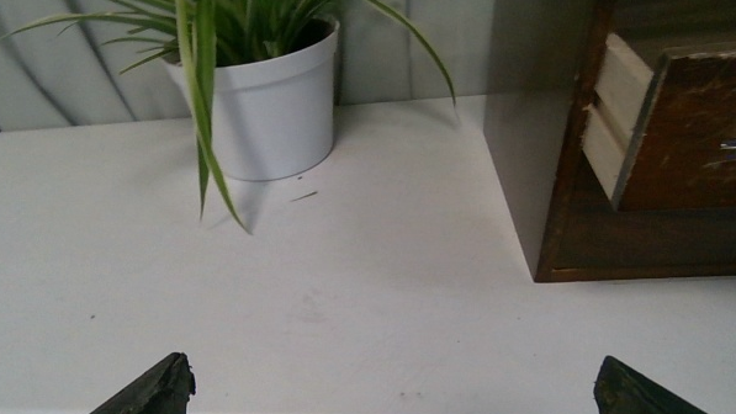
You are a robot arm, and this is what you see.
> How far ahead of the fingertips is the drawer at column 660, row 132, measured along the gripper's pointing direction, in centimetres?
About 14.3 cm along the axis.
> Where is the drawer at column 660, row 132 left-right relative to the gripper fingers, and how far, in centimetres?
Approximately 13.3 cm to the right.
